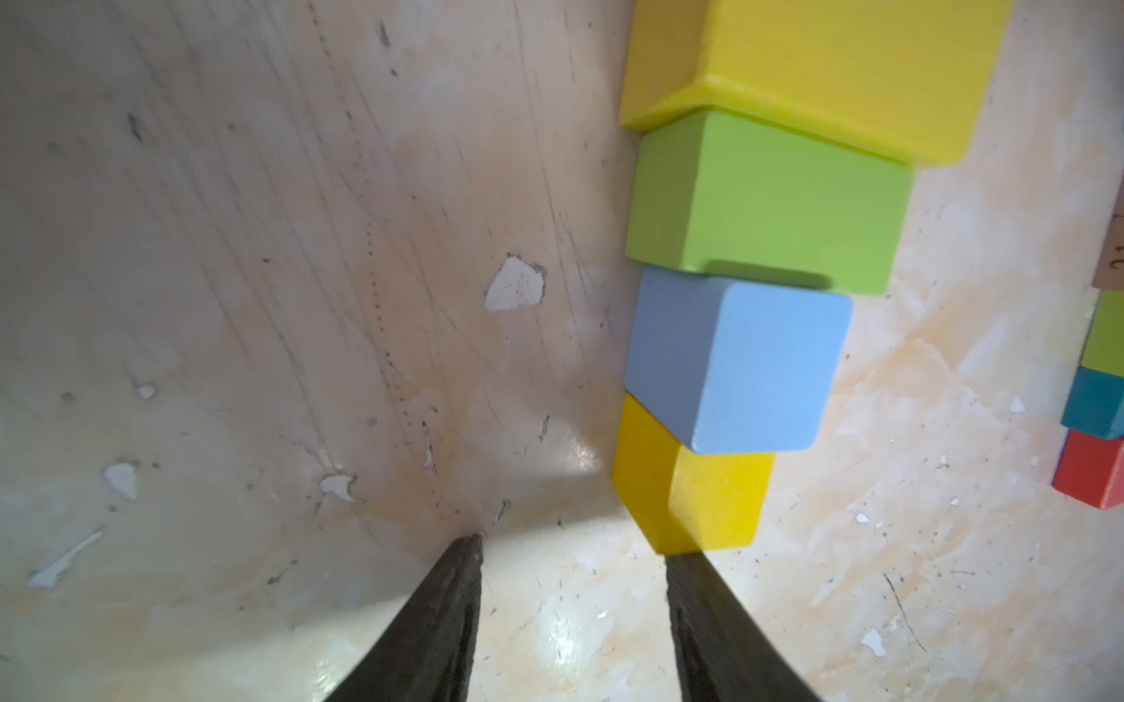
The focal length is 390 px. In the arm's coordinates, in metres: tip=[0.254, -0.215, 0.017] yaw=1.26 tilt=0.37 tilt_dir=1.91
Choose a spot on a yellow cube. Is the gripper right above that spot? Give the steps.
Yellow cube: pixel (692, 498)
Going straight down, the gripper lands at: (557, 535)
Offset right in the image ≈ 0.022 m
Offset up in the image ≈ 0.023 m
Image right, in the arm's axes = (cos(yaw), sin(yaw)) = (cos(1.26), sin(1.26)) = (0.306, 0.952)
Image up, in the arm's axes = (-sin(yaw), cos(yaw)) = (-0.952, 0.306)
Move = offset right × image right + offset up × image up = 0.022 × (0.306, 0.952) + 0.023 × (-0.952, 0.306) = (-0.015, 0.028) m
Target = tip + move = (0.254, -0.215) + (-0.015, 0.028) = (0.239, -0.187) m
Length of the move = √((-0.015)² + 0.028²) = 0.032 m
Lined up (within 0.02 m)? 0.032 ≥ 0.02, so no
